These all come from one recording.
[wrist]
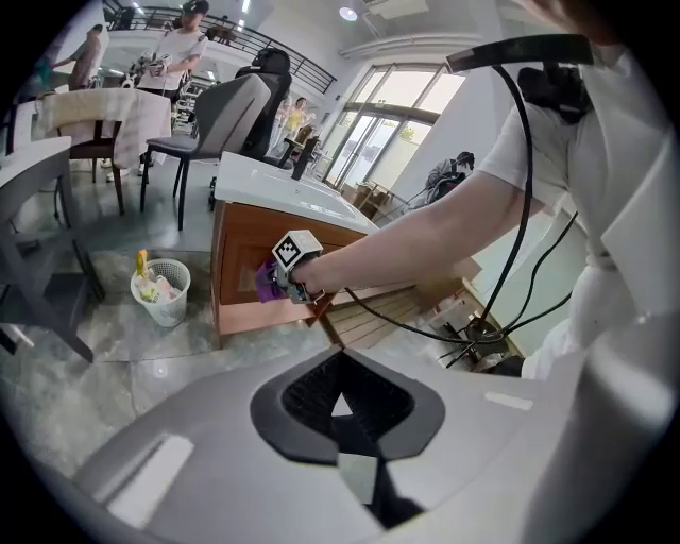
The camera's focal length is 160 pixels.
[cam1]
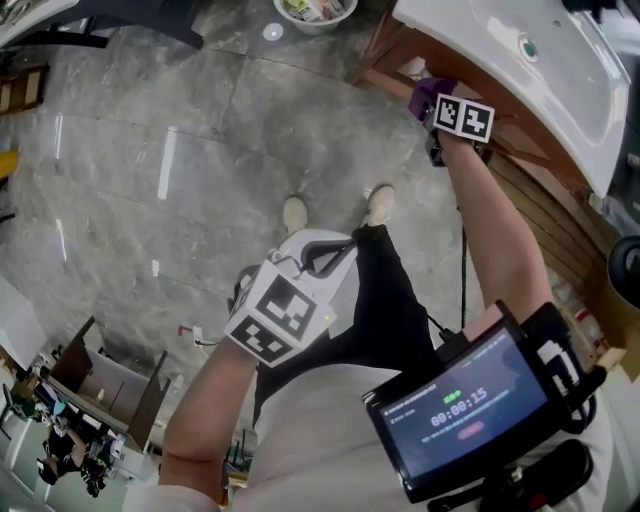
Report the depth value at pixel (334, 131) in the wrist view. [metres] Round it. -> 5.12
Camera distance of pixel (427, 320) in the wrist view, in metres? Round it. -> 2.30
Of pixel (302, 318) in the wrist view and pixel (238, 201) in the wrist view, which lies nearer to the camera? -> pixel (238, 201) in the wrist view
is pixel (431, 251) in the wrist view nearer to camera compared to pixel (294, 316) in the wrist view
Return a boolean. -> true
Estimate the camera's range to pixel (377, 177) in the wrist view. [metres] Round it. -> 4.15
